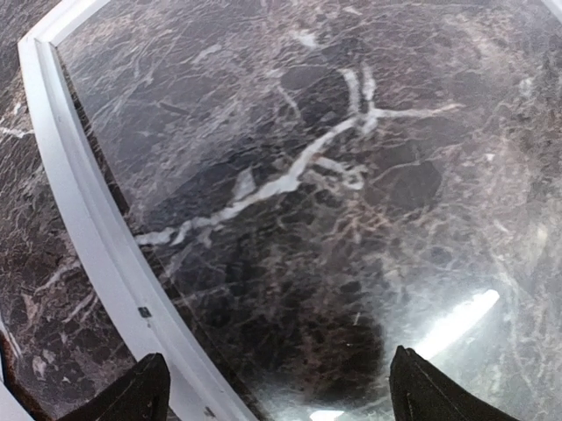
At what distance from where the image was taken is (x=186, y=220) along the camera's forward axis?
0.390 feet

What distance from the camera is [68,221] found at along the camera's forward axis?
0.362 feet

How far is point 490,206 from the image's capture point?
0.352ft

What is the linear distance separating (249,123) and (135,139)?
5.3cm

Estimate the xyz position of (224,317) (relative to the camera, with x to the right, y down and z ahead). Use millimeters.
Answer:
(-19, 42, 113)

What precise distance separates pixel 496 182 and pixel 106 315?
18.5cm

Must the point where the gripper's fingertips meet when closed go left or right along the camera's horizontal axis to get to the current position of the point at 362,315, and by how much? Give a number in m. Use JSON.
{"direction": "right", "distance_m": 0.032}

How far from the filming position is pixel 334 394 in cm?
10.5

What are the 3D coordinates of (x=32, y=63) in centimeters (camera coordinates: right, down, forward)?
(-14.8, -9.1, 12.8)

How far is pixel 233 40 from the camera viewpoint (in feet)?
0.41

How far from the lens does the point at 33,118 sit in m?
0.12

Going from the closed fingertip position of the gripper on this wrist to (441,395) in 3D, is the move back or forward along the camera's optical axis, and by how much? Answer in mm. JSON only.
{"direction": "back", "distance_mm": 33}

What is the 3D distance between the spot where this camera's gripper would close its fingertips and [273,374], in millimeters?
20

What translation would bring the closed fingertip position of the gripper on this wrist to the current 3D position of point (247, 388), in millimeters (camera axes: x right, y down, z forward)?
(-13, 18, 17)

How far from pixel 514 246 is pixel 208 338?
13.8 centimetres

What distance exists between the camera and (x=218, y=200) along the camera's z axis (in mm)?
118

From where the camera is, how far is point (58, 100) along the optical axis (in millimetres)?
125

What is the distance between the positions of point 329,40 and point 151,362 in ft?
0.48

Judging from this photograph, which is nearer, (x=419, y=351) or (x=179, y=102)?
(x=419, y=351)

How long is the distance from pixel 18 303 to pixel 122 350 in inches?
3.11

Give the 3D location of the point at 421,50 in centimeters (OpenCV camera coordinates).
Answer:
(7.0, -7.7, 11.8)

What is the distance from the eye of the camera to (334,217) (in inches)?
4.47

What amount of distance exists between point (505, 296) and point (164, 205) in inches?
6.07
